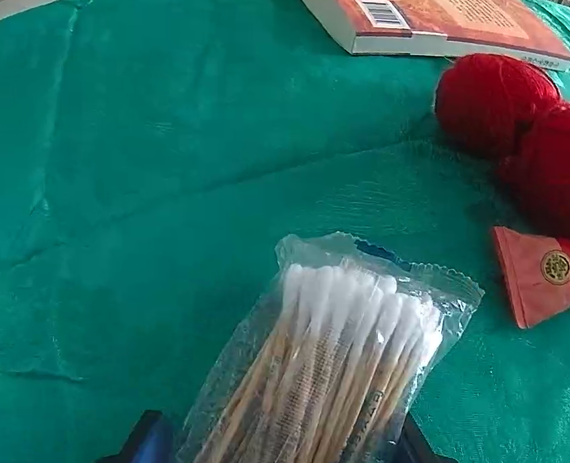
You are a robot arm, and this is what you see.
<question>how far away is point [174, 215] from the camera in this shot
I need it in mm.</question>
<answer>158 millimeters</answer>
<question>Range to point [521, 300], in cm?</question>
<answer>13.8 centimeters</answer>
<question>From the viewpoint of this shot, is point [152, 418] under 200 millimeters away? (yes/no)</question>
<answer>yes</answer>
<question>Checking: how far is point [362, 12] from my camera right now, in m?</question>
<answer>0.222 meters</answer>
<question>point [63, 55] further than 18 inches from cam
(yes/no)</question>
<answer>no</answer>
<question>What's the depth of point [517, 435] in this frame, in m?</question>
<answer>0.117 meters</answer>
